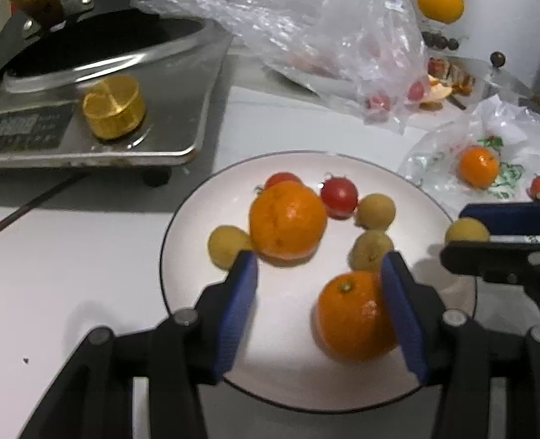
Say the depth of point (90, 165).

approximately 16.7 cm

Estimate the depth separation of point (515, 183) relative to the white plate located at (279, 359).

approximately 11.7 cm

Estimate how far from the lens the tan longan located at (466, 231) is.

approximately 12.6 cm

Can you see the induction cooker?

yep

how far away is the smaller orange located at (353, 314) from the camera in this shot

approximately 11.8 cm

